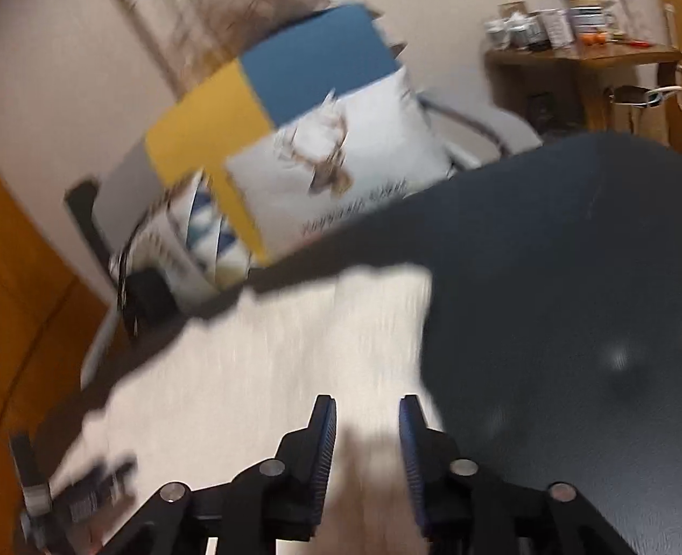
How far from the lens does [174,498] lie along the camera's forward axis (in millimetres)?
65

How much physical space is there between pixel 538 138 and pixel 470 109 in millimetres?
212

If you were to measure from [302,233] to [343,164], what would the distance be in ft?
0.688

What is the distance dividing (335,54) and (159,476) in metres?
1.056

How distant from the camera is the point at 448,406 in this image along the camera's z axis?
201 mm

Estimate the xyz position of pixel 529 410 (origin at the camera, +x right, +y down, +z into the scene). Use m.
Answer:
(0.115, 0.079, 0.169)

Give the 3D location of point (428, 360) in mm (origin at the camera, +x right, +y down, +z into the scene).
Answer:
(65, 61, 237)

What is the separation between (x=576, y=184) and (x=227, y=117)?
0.923m

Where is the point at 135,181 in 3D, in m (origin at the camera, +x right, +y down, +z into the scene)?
(-0.704, -0.348, 0.958)

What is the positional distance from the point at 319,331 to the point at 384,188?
0.594 metres

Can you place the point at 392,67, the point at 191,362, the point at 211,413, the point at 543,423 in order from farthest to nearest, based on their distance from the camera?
the point at 392,67
the point at 191,362
the point at 211,413
the point at 543,423

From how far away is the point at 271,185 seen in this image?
84.4 centimetres

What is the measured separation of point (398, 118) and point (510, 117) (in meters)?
0.338

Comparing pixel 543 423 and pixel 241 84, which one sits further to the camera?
pixel 241 84

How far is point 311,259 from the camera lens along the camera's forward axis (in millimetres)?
429

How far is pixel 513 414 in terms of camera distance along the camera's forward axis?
0.566 ft

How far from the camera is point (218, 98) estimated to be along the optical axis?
87.6 cm

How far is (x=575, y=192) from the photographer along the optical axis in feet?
0.933

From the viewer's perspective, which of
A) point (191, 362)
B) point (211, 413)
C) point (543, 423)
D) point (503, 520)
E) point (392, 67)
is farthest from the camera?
point (392, 67)

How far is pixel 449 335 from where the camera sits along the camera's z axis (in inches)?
9.55

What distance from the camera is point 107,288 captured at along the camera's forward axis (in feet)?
4.596

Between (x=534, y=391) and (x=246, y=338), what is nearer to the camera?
(x=534, y=391)

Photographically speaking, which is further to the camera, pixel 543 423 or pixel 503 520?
pixel 543 423
